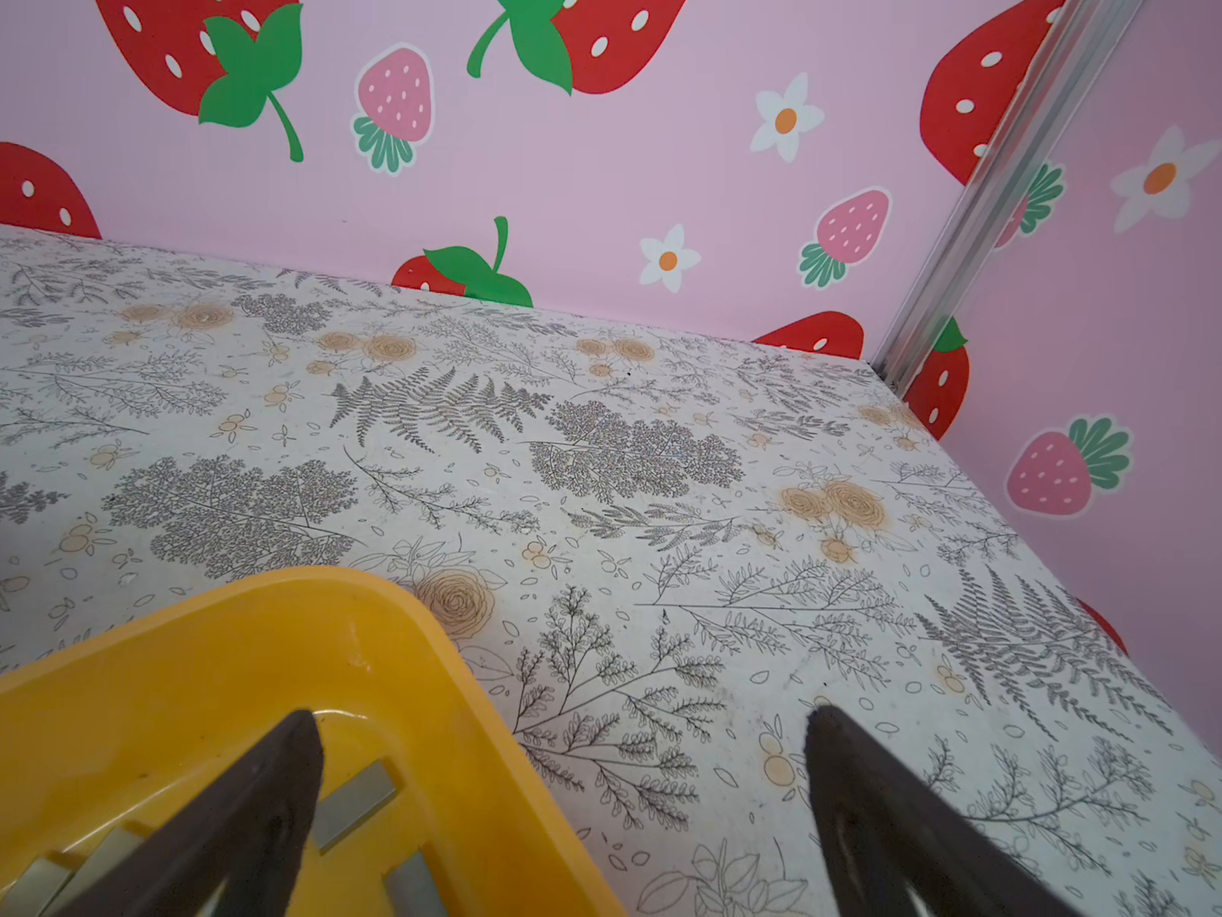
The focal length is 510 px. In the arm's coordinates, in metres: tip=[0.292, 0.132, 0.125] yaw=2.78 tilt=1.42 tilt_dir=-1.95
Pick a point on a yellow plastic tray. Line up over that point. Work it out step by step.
Yellow plastic tray: at (87, 743)
Where the gripper would land: (528, 866)
Offset right in the image: about -0.131 m
Offset up in the image: about 0.030 m
Image right, in the arm's axes = (cos(yaw), sin(yaw)) = (cos(2.78), sin(2.78)) = (-0.935, 0.354)
Image up, in the arm's axes = (-sin(yaw), cos(yaw)) = (-0.354, -0.935)
Move = offset right * image right + offset up * image up = -0.131 * (-0.935, 0.354) + 0.030 * (-0.354, -0.935) = (0.112, -0.074) m
Target = tip + move = (0.292, 0.132) + (0.112, -0.074) = (0.404, 0.058) m
Length of the move = sqrt(0.112^2 + (-0.074)^2) = 0.134 m
Lined up before moving (within 0.02 m)? 0.134 >= 0.02, so no
